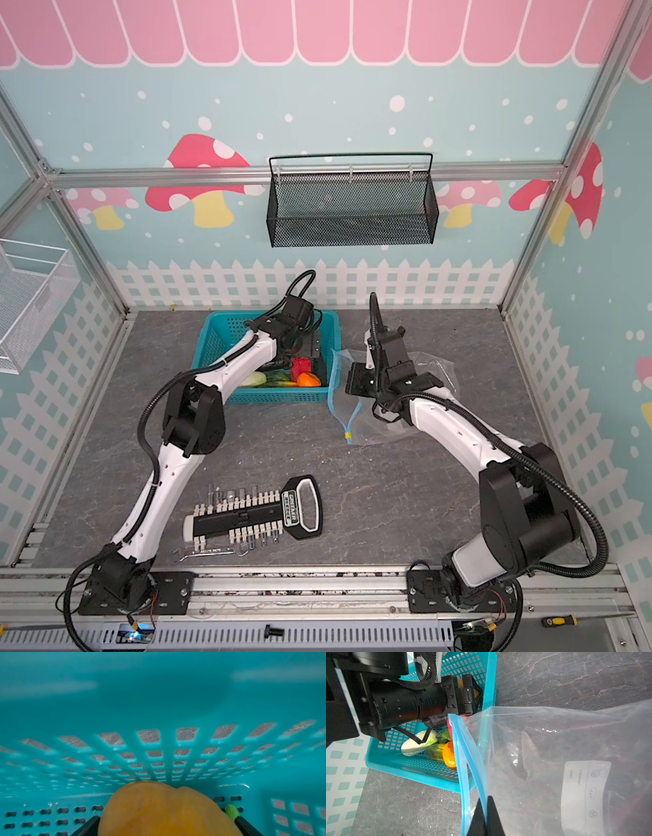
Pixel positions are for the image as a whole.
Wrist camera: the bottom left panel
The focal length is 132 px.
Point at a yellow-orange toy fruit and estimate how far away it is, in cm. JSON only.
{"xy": [171, 828], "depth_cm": 6.3}
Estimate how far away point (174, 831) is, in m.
0.062
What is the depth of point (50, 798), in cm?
11.7
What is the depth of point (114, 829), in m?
0.066
